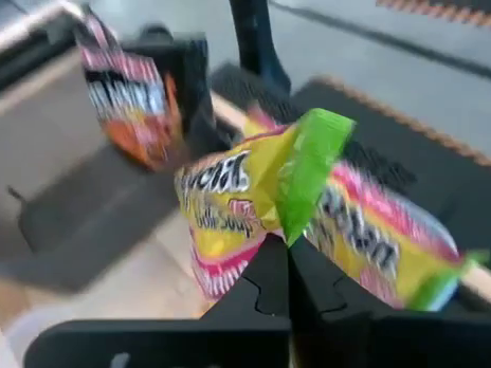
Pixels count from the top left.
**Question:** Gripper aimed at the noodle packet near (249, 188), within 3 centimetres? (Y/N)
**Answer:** Y

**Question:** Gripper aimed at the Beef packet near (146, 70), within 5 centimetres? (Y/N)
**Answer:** N

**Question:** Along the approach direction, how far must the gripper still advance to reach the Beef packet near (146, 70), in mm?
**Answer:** Roughly 162 millimetres ahead of the tips.

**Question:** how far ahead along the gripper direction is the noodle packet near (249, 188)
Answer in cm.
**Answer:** About 1.8 centimetres along the axis.

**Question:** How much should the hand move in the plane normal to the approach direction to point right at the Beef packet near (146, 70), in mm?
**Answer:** It's 83 millimetres to the left and 51 millimetres up in the gripper's frame.

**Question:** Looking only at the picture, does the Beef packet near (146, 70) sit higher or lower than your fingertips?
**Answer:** The Beef packet near (146, 70) is higher in the picture.

